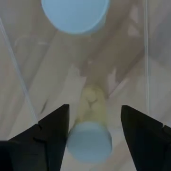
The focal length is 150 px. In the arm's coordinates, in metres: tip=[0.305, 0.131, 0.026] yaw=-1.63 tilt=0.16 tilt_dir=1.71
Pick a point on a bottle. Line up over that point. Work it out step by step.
Bottle: pixel (89, 135)
Going straight down, the gripper lands at: (98, 114)
Error right in the picture ≈ -0.003 m
Error up in the picture ≈ 0.001 m
Picture right, in the arm's axes = (cos(yaw), sin(yaw)) = (cos(-1.63), sin(-1.63)) = (-0.059, -0.998)
Picture up, in the arm's axes = (-sin(yaw), cos(yaw)) = (0.998, -0.059)
Move = error right × picture right + error up × picture up = -0.003 × (-0.059, -0.998) + 0.001 × (0.998, -0.059) = (0.001, 0.003) m
Target = tip + move = (0.305, 0.131) + (0.001, 0.003) = (0.306, 0.134) m
Length of the move = √(0.001² + 0.003²) = 0.003 m
Lined up already (within 0.02 m)? 0.003 < 0.02, so yes
